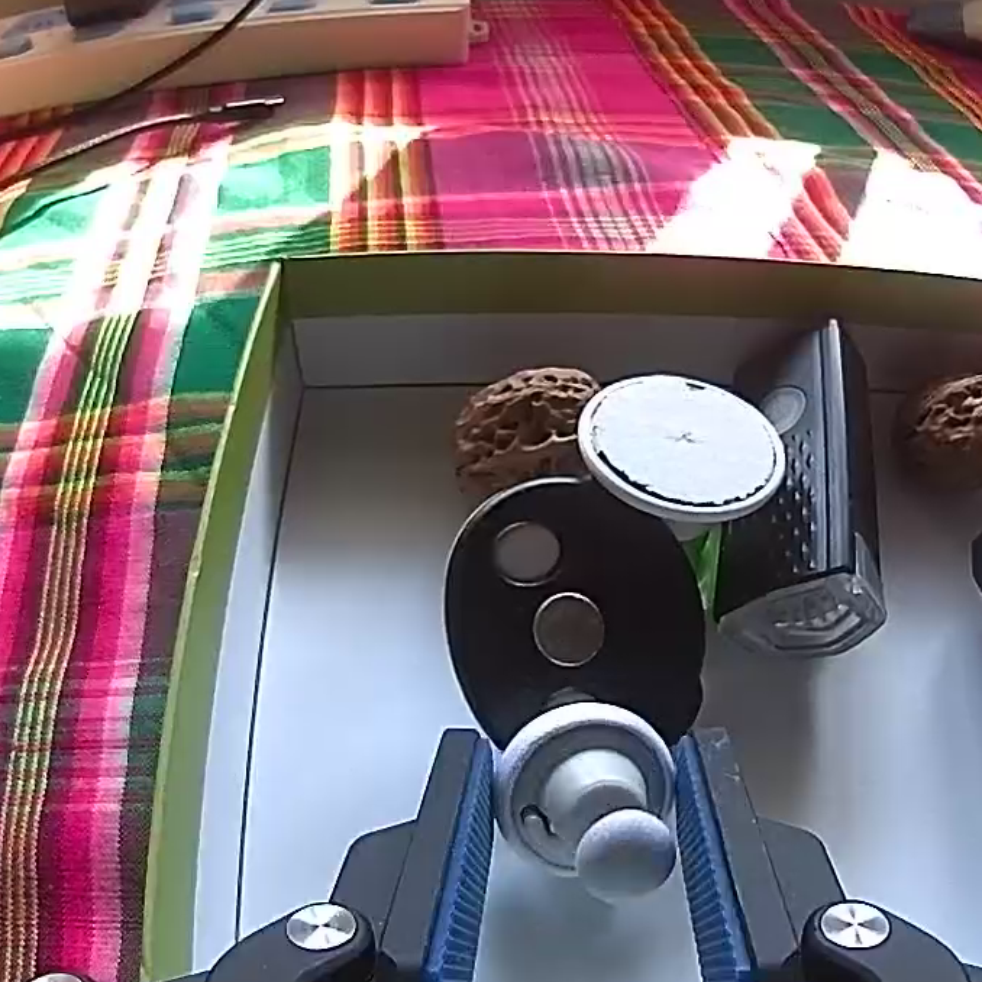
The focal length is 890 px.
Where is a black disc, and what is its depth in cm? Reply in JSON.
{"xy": [569, 593], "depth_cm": 12.9}
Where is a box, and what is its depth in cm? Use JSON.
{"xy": [940, 749], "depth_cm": 14.7}
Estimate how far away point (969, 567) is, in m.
0.17
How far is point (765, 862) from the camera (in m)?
0.09
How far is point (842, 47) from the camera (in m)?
0.38
